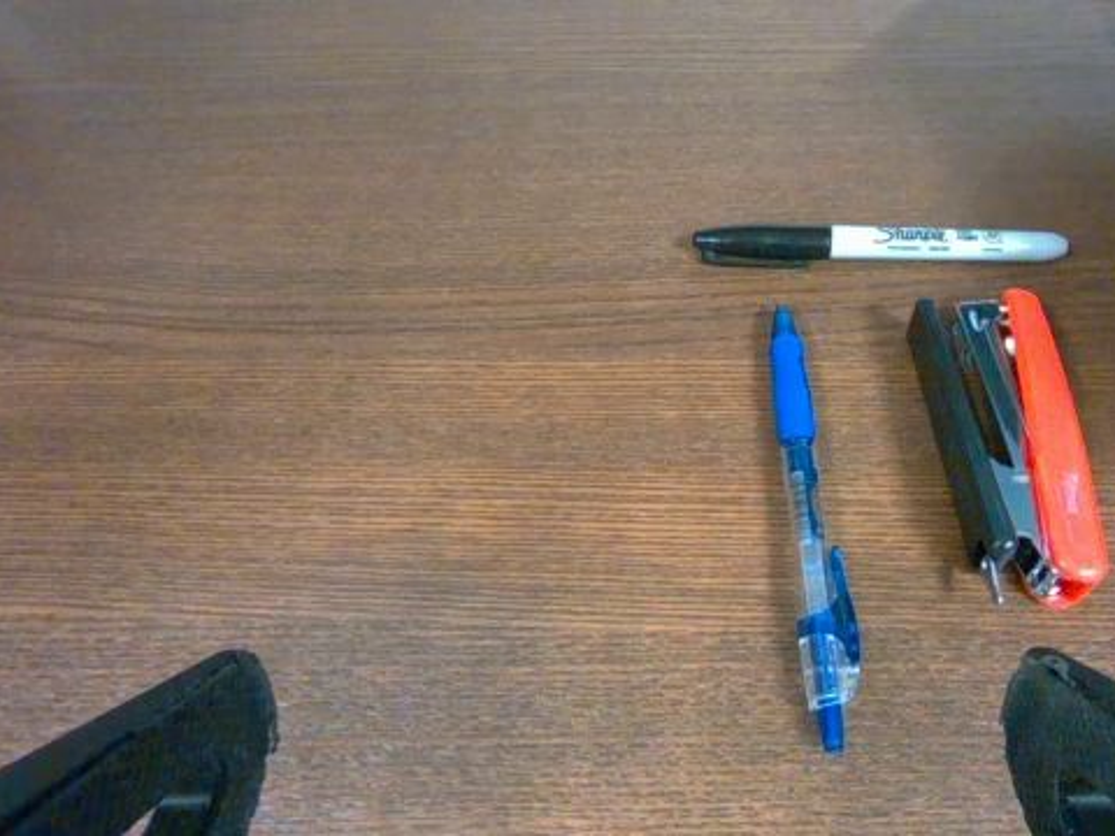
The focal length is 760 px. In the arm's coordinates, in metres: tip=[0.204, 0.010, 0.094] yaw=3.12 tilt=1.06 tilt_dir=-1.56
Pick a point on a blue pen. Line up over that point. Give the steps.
Blue pen: pixel (828, 618)
Where the gripper would land: (662, 808)
Error right in the image ≈ 0.044 m
Error up in the image ≈ 0.045 m
Image right, in the arm's axes = (cos(yaw), sin(yaw)) = (cos(3.12), sin(3.12)) = (-1.000, 0.022)
Image up, in the arm's axes = (-sin(yaw), cos(yaw)) = (-0.022, -1.000)
Move = error right × image right + error up × image up = 0.044 × (-1.000, 0.022) + 0.045 × (-0.022, -1.000) = (-0.045, -0.044) m
Target = tip + move = (0.204, 0.010) + (-0.045, -0.044) = (0.159, -0.034) m
Length of the move = √((-0.045)² + (-0.044)²) = 0.063 m
Lined up before the move (within 0.02 m)? 0.063 ≥ 0.02, so no
